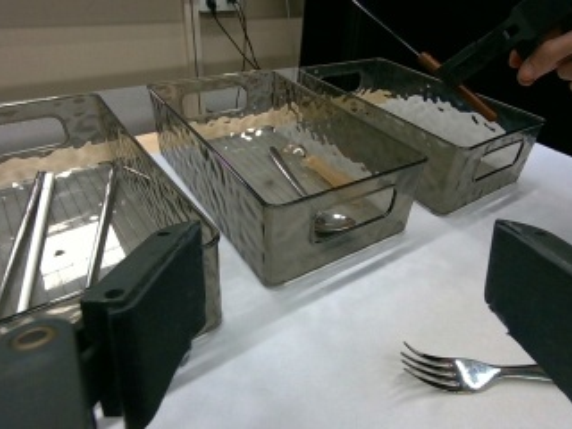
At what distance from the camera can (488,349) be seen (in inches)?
9.93

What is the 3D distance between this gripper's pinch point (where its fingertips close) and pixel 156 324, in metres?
0.060

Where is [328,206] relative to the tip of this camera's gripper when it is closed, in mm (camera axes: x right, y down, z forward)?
(11, -13, 158)

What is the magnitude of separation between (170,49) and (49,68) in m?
0.341

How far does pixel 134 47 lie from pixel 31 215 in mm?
1013

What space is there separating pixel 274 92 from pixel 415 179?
9.88 inches

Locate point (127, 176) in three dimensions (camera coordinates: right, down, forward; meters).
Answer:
(-0.149, -0.036, 0.379)

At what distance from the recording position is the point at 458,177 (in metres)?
0.351

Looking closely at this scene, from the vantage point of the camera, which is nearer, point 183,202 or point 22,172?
point 183,202

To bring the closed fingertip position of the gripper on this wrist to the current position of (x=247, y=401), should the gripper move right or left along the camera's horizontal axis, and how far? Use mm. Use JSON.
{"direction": "left", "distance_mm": 40}

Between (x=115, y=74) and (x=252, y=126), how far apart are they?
2.914 feet

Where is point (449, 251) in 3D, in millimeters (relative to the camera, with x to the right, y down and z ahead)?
(146, 33, 334)

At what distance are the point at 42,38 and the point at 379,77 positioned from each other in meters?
0.949

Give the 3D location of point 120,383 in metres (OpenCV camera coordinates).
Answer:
(-0.027, 0.028, 0.066)

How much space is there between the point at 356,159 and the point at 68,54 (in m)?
1.055

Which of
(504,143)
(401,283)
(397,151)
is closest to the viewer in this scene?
(401,283)

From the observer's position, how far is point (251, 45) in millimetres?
1392

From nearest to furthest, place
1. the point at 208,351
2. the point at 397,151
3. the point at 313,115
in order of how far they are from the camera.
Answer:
the point at 208,351 → the point at 397,151 → the point at 313,115

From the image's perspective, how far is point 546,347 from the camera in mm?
79

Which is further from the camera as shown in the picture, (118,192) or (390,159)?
(118,192)

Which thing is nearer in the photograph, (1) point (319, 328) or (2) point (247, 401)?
(2) point (247, 401)

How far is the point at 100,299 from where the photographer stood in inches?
2.50

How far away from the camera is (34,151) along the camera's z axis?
1.278 ft

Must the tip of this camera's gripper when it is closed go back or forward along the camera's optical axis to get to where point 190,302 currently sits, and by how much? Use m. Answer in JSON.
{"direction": "back", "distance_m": 0.026}

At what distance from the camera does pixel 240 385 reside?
0.231 meters

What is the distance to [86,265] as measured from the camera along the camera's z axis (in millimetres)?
302

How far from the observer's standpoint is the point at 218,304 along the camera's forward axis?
256 millimetres
